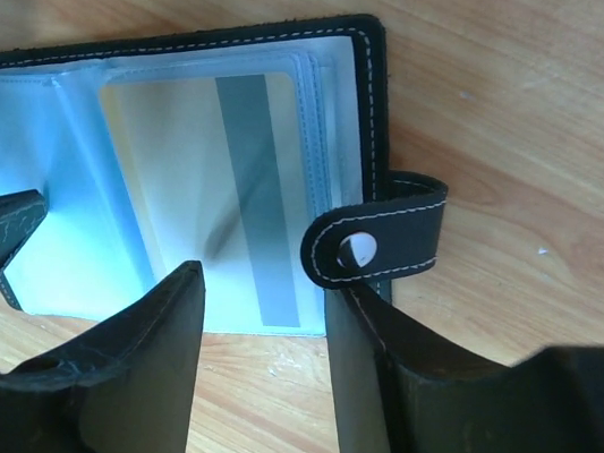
Which is the more distant of the spot at column 52, row 295 and the spot at column 425, row 254? Answer: Checking the spot at column 52, row 295 against the spot at column 425, row 254, the farther from the camera turns out to be the spot at column 52, row 295.
If you stretched a string from the spot at column 352, row 259 straight to the spot at column 222, row 384, how long would it be? Answer: The distance of the spot at column 352, row 259 from the spot at column 222, row 384 is about 4.6 inches.
Judge whether the spot at column 352, row 259 lies more than 10 inches away from the camera. True or false? Answer: False.
i need the depth for the spot at column 230, row 194 Answer: The estimated depth of the spot at column 230, row 194 from the camera is 5.5 inches.
Estimate depth: the spot at column 222, row 384. Answer: Along the camera's viewing axis, the spot at column 222, row 384 is 8.0 inches out.
